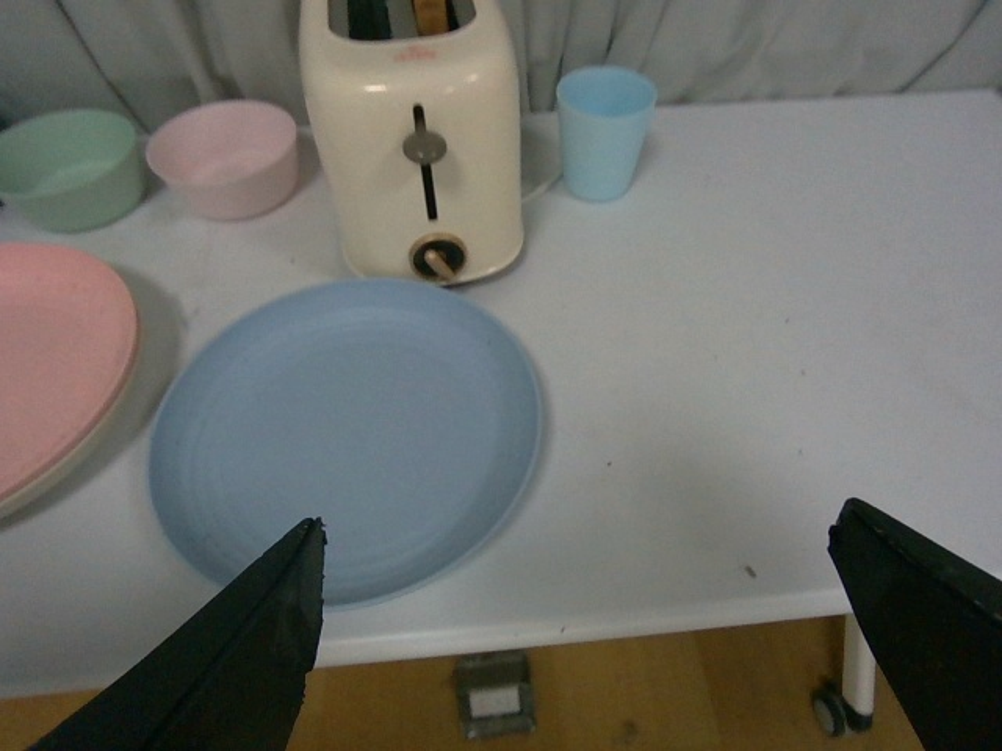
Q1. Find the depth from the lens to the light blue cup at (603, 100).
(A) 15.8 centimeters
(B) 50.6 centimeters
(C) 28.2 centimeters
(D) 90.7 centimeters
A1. B

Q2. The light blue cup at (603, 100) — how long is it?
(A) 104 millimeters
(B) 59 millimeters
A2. A

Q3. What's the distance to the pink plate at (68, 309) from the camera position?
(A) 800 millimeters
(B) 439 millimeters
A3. B

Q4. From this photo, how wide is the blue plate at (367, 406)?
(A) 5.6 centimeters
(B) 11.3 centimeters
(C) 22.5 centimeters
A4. C

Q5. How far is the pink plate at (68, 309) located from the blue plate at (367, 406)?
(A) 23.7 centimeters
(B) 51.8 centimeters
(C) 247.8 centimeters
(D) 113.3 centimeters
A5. A

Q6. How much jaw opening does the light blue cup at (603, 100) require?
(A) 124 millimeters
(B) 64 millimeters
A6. B

